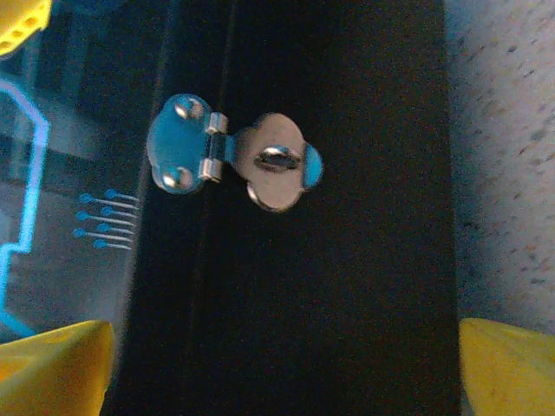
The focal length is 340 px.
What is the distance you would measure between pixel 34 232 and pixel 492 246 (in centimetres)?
70.8

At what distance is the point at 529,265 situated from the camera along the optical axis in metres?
0.114

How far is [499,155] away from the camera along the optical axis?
129 mm

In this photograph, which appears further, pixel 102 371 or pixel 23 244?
pixel 23 244

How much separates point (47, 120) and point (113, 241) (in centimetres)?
25.0

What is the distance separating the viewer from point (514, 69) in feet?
0.426

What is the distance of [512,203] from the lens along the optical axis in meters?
0.122

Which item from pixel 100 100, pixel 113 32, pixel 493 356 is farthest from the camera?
pixel 100 100

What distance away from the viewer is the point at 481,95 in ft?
0.458

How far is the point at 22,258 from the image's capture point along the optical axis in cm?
61.7

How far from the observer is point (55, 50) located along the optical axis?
497mm

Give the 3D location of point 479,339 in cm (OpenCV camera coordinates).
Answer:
(4.9, 3.1, 8.2)

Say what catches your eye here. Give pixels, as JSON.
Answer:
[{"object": "small silver hasp", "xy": [238, 164]}]

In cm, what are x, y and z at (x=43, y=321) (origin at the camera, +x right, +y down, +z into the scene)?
(-48.4, 22.8, 69.1)

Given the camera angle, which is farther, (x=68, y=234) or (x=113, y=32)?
(x=68, y=234)

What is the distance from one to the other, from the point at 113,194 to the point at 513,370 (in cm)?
66.7

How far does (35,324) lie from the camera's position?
0.685m

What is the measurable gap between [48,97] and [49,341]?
576mm
